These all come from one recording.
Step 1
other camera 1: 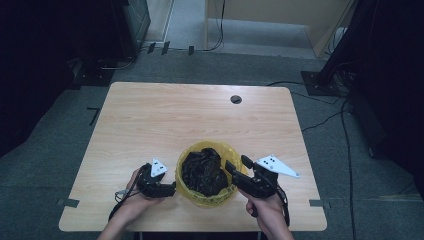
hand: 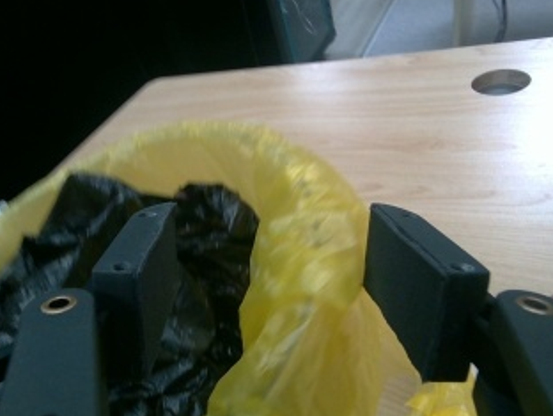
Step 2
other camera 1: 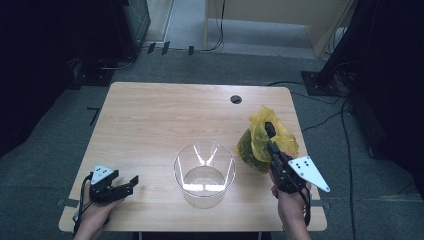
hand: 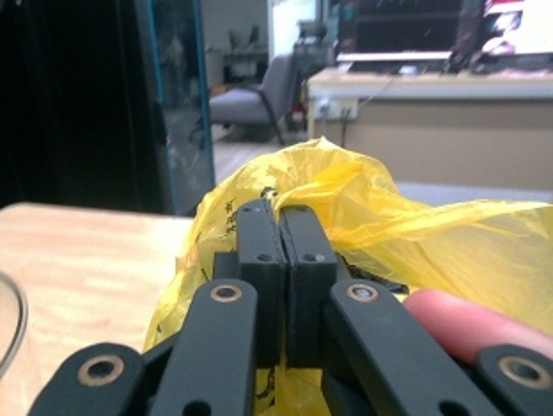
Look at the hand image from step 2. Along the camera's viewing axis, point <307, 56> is 3370 millimeters out.
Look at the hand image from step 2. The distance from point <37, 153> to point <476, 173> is 1676 millimeters.
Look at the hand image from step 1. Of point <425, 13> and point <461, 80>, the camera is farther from point <425, 13>.
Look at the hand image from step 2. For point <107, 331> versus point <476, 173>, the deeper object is point <476, 173>.
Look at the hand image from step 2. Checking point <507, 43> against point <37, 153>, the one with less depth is point <37, 153>.
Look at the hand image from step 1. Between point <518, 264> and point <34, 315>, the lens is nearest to point <34, 315>.
